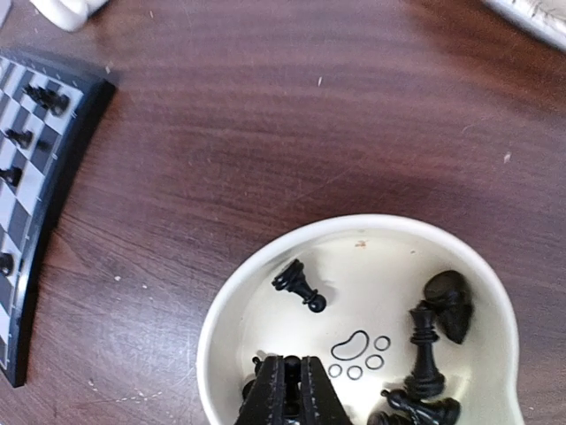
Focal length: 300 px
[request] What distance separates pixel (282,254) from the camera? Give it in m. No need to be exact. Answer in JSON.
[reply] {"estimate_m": 0.11}
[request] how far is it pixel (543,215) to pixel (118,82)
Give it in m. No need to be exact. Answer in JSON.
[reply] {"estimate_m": 0.28}
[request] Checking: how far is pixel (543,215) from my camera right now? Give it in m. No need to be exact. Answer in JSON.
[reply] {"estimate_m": 0.12}
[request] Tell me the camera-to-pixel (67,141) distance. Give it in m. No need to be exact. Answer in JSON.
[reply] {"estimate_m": 0.16}
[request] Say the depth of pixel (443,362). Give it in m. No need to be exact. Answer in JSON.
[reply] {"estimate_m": 0.11}
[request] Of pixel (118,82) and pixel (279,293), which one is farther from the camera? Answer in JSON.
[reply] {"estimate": "pixel (118,82)"}
